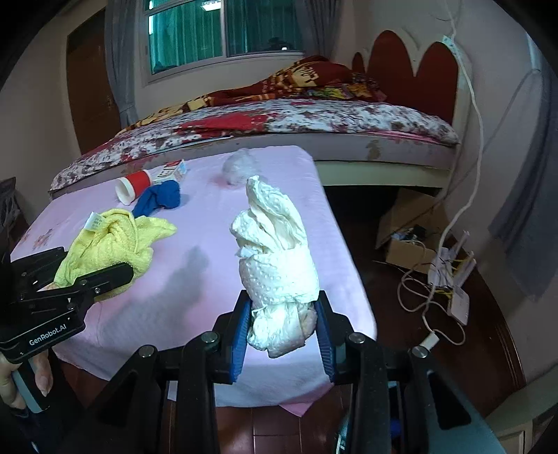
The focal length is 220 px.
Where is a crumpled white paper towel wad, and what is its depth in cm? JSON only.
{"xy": [276, 265], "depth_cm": 9.9}
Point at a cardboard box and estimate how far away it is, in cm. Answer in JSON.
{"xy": [405, 224], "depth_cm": 88.6}
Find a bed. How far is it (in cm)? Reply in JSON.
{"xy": [279, 122], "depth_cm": 57.8}
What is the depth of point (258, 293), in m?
0.100
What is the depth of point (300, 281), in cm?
10.0
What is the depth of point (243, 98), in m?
1.179
